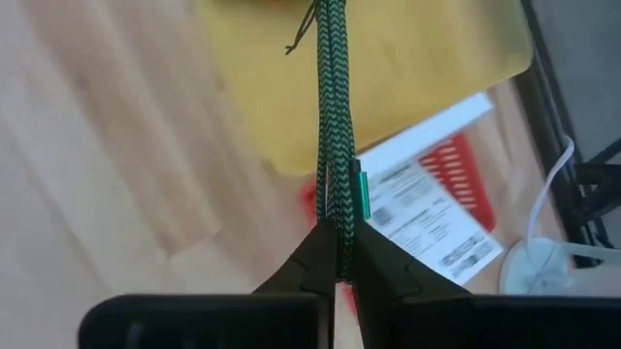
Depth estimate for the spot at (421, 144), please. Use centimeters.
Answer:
Estimated at 19.2 cm.
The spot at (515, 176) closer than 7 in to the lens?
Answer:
no
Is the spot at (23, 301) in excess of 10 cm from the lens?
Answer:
yes
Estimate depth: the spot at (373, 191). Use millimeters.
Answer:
Its depth is about 267 mm.
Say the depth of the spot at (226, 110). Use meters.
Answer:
Roughly 0.252 m.
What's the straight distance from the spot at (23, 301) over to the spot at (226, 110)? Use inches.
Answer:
It comes to 7.4 in.
